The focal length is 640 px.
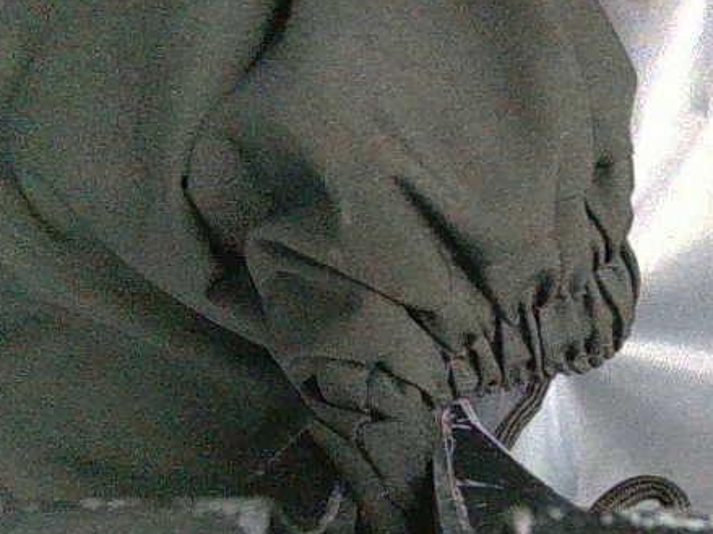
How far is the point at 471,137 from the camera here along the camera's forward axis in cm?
9.7

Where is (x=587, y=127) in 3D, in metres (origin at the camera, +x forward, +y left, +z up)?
(0.102, -0.038, 0.023)

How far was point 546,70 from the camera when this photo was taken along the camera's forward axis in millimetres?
97

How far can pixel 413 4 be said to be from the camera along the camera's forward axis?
101 mm

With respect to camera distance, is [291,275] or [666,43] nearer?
[291,275]

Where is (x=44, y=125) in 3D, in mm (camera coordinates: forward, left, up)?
(160, 74, 34)

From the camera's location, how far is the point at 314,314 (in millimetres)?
96

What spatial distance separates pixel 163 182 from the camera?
0.13 metres

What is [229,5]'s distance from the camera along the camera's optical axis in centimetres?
12.6

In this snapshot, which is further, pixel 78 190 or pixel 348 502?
pixel 78 190

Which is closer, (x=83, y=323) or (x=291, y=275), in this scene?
(x=291, y=275)

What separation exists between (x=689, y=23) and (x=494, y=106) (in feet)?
0.50

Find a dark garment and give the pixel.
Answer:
(293, 179)

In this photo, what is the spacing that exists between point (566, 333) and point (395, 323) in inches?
1.45

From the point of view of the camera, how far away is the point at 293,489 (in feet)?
0.26

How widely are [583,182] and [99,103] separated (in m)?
0.11

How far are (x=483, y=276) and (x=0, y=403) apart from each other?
0.16 metres

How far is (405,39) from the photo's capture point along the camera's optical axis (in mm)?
99
